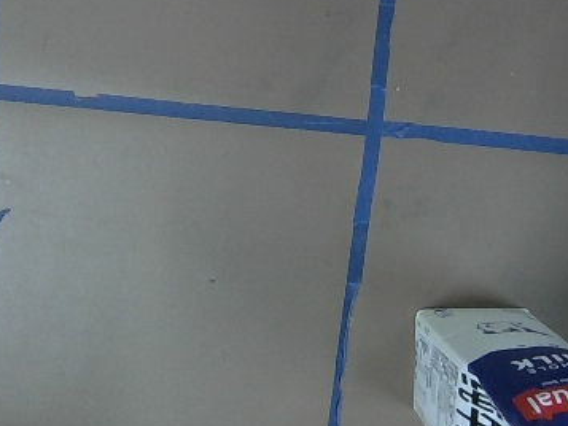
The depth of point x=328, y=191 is 47.6 cm.
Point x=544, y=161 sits 47.7 cm from the camera.
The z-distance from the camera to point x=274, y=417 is 49.8 cm.
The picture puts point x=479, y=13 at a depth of 46.1 cm.
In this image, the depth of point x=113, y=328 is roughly 48.5 cm.
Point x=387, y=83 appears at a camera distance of 46.6 cm.
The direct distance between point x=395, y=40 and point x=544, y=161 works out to 12.4 cm.
